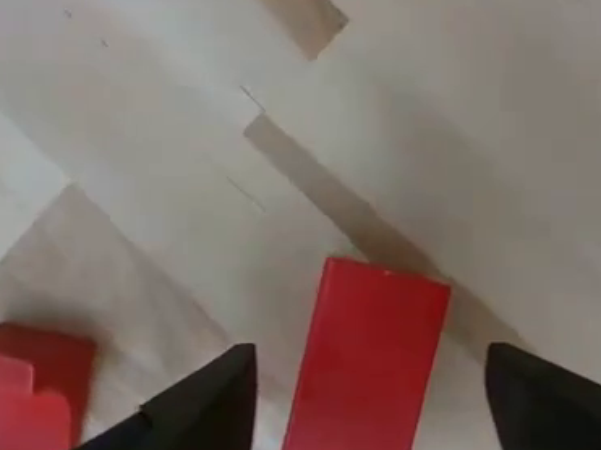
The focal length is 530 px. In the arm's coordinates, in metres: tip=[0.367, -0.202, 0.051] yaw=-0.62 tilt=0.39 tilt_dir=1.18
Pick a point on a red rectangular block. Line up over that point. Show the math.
Red rectangular block: at (363, 389)
Going straight down, the gripper lands at: (371, 360)
Offset right in the picture: about -0.002 m
Offset up in the picture: about -0.006 m
Picture right, in the arm's axes = (cos(yaw), sin(yaw)) = (cos(-0.62), sin(-0.62)) = (0.814, -0.581)
Picture up, in the arm's axes = (-sin(yaw), cos(yaw)) = (0.581, 0.814)
Move = offset right * picture right + offset up * picture up = -0.002 * (0.814, -0.581) + (-0.006) * (0.581, 0.814) = (-0.005, -0.004) m
Goal = tip + move = (0.367, -0.202) + (-0.005, -0.004) = (0.362, -0.206) m
Distance to move = sqrt((-0.005)^2 + (-0.004)^2) = 0.006 m
Lined up already (within 0.02 m)? 0.006 < 0.02, so yes
